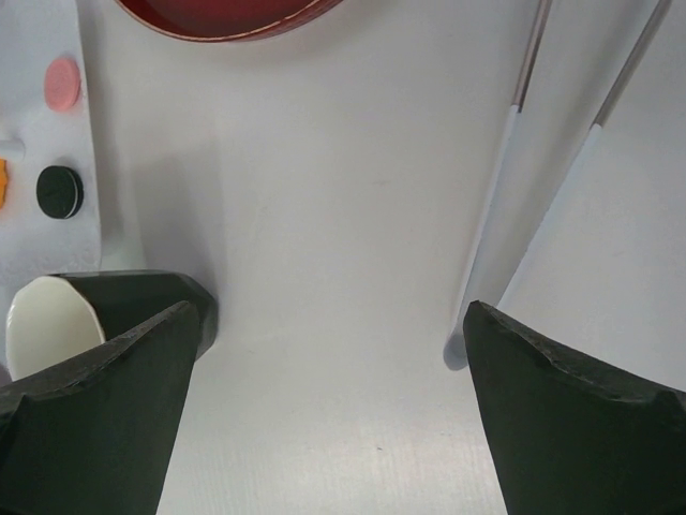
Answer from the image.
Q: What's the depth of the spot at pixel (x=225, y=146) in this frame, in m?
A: 0.334 m
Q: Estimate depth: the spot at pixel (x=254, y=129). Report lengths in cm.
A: 32.4 cm
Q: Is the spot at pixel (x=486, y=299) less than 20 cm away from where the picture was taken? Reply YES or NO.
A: NO
